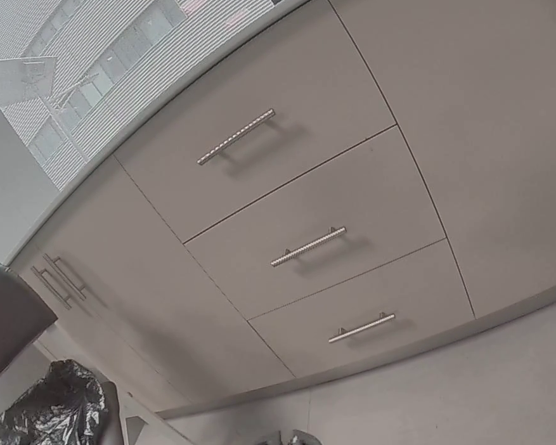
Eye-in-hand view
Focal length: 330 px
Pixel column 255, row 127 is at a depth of 50.9 centimetres.
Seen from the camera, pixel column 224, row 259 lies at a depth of 64.0 centimetres.
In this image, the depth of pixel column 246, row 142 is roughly 53.1 centimetres.
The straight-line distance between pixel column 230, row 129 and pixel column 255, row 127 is 4.4 centimetres.
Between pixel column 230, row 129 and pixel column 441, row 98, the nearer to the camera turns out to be pixel column 441, row 98.
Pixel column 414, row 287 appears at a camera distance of 60.3 centimetres.
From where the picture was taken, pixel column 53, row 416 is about 49.5 centimetres away.
